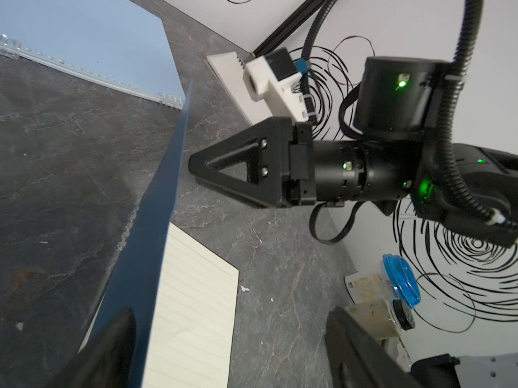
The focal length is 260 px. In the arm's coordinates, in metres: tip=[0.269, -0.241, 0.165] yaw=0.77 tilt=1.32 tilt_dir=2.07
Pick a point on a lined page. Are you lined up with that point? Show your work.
Lined page: pixel (187, 367)
Going straight down, the gripper lands at: (65, 364)
Gap right in the image ≈ 0.102 m
Gap up in the image ≈ 0.008 m
Image right, in the arm's axes = (cos(yaw), sin(yaw)) = (cos(0.77), sin(0.77)) = (0.718, 0.696)
Image up, in the arm's axes = (-sin(yaw), cos(yaw)) = (-0.696, 0.718)
Move = gap right · image right + gap up · image up = 0.102 · (0.718, 0.696) + 0.008 · (-0.696, 0.718) = (0.068, 0.077) m
New position = tip + move = (0.269, -0.241) + (0.068, 0.077) = (0.337, -0.164) m
Distance to move = √(0.068² + 0.077²) = 0.103 m
Lined up (within 0.02 m)? 0.103 ≥ 0.02, so no
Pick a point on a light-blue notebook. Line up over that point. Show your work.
Light-blue notebook: pixel (20, 5)
Going straight down, the gripper lands at: (65, 364)
Gap right in the image ≈ -0.161 m
Gap up in the image ≈ 0.274 m
Image right, in the arm's axes = (cos(yaw), sin(yaw)) = (cos(0.77), sin(0.77)) = (0.718, 0.696)
Image up, in the arm's axes = (-sin(yaw), cos(yaw)) = (-0.696, 0.718)
Move = gap right · image right + gap up · image up = -0.161 · (0.718, 0.696) + 0.274 · (-0.696, 0.718) = (-0.306, 0.085) m
New position = tip + move = (0.269, -0.241) + (-0.306, 0.085) = (-0.037, -0.156) m
Distance to move = √((-0.306)² + 0.085²) = 0.318 m
Lined up to begin with (within 0.02 m)? 0.318 ≥ 0.02, so no
